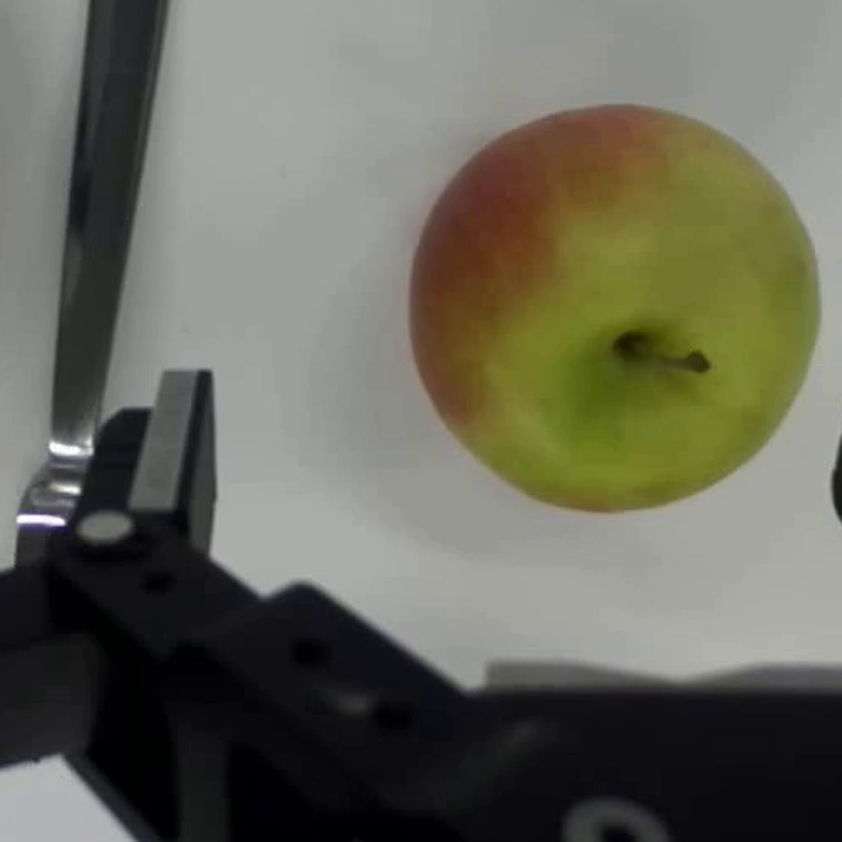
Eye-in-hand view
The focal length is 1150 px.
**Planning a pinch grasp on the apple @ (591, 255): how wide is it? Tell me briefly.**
A gripper closing on the apple @ (591, 255) needs an opening of about 65 mm.

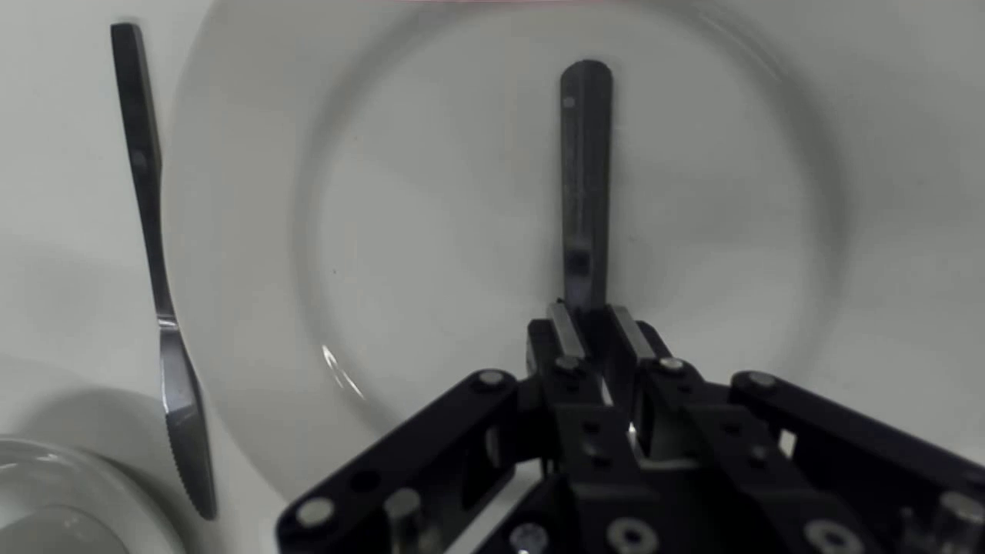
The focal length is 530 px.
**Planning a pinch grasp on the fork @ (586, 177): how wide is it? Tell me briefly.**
A gripper closing on the fork @ (586, 177) needs an opening of about 15 mm.

